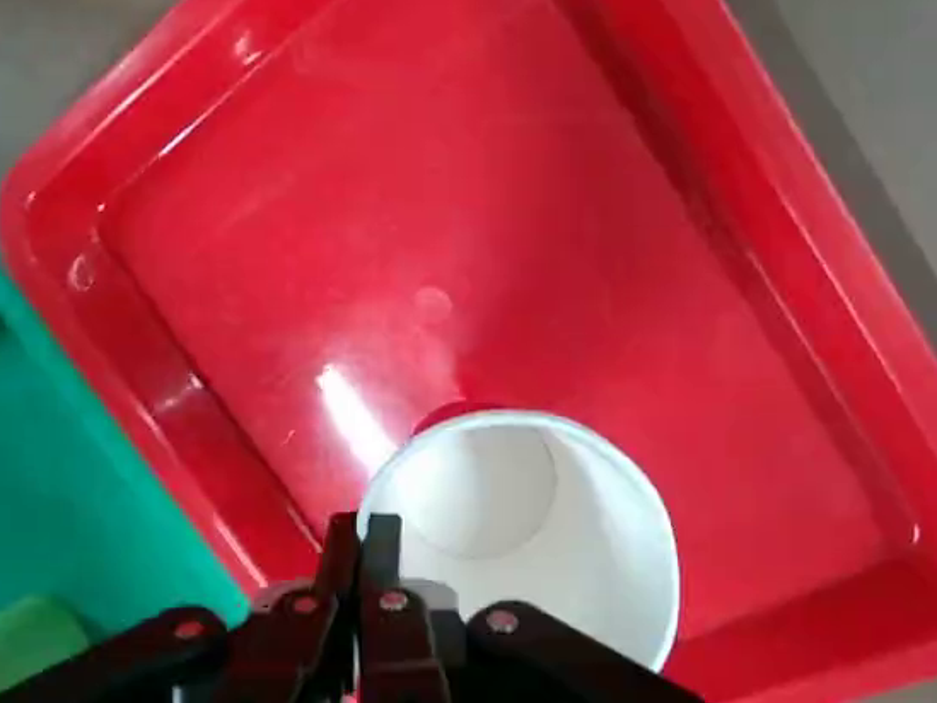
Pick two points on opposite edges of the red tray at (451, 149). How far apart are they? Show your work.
Real size ≈ 25.3 cm
Edge pixels: (205, 532), (817, 165)
Size in the image = √((817 - 205)² + (532 - 165)²) = 714 px
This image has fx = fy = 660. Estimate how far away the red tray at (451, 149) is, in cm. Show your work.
Depth = focal length · real size / size in the image = 660 · 25.3 / 714 = 23.4 cm
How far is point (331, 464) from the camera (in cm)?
28.6
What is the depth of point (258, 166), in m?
0.260
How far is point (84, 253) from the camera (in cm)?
27.6
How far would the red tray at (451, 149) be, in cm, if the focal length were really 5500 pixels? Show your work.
Depth = focal length · real size / size in the image = 5500 · 25.3 / 714 = 194.9 cm
